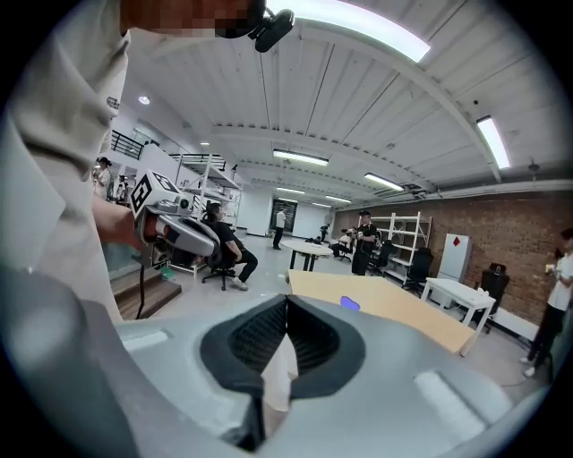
Question: Which object, the spot at (x=411, y=201) or the spot at (x=297, y=203), has more distance to the camera?
Answer: spot at (x=297, y=203)

Question: I'm trying to tell which is farther from the camera, the spot at (x=373, y=167) or the spot at (x=303, y=139).
Answer: spot at (x=373, y=167)

Question: Which of the two, the spot at (x=189, y=167) or the spot at (x=351, y=152), is further from the camera?
Answer: spot at (x=351, y=152)

Question: distance from camera to the spot at (x=192, y=270)? Answer in feet. Just the number.
Answer: 6.6

Question: Estimate how far the spot at (x=373, y=167) lies from the spot at (x=297, y=203) in the physical scene. Answer in feet. Just the number.
Answer: 10.8

Question: Find the real distance, not the image one, between the spot at (x=189, y=167) and the spot at (x=411, y=201). Answer in feet. Just the number.
Answer: 20.4

